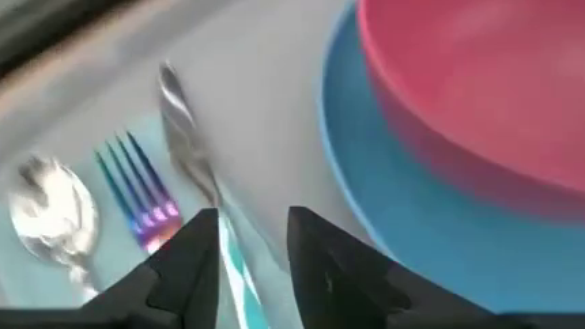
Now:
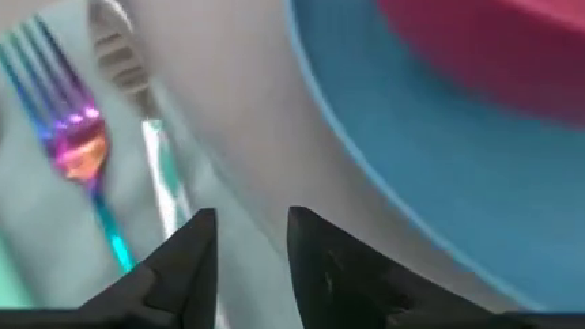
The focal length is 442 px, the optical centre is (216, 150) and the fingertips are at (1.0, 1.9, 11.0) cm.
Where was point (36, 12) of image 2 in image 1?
[126, 126]
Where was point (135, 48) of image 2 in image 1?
[199, 143]
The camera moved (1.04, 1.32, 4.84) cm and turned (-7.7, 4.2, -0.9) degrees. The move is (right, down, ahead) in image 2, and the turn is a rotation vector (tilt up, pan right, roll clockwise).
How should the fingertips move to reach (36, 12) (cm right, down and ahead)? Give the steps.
Same point in image 1: (126, 126)
Lens distortion: small
Corrected for the turn = (126, 126) rotated by (7.7, -4.2, 0.9) degrees = (91, 63)
Shift in x = 91 - 36 = 55 px
Pixels from centre = 91 - 216 = -125 px
Depth = (focal length * move right - pixels from centre * move ahead) / shift = (442 * 1.04 - (-125) * 4.84) / 55 = (459.68 - (-605)) / 55 = 1064.68 / 55 = 19.4 cm
Right of the camera = (x - centre x) * depth / focal length = (36 - 216) * 19.4 / 442 = -7.9 cm
Down from the camera = (y - centre y) * depth / focal length = (12 - 150) * 19.4 / 442 = -6.1 cm
From the fingertips = (right, down, depth) - fingertips = (-7.9, -6.1, 19.4) - (1.0, 1.9, 11.0) = (-8.9, -8.0, 8.4) cm
Between the fingers? no
